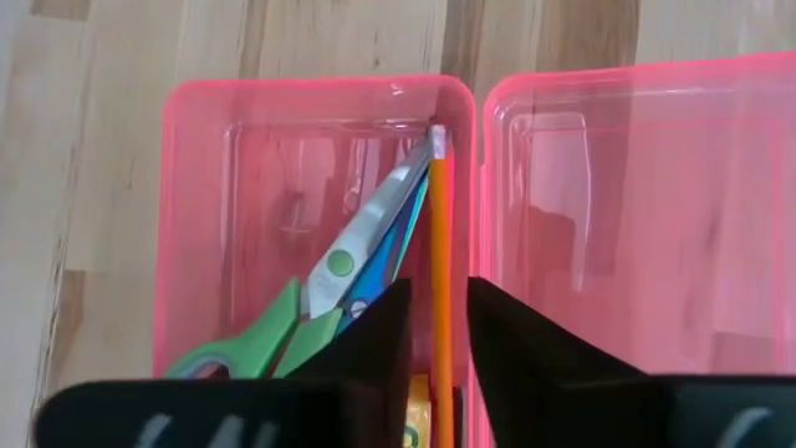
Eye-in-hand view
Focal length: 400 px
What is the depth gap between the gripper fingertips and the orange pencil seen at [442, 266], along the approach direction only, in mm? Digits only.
49

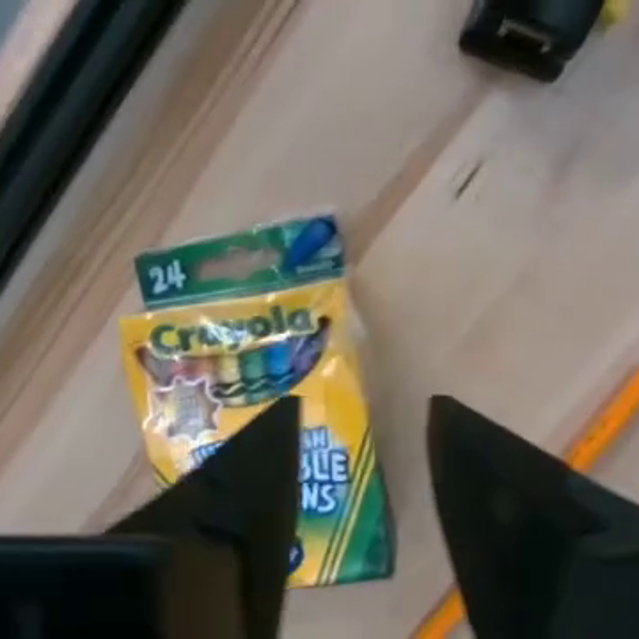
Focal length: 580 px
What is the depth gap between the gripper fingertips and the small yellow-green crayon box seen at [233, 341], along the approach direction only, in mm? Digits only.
81

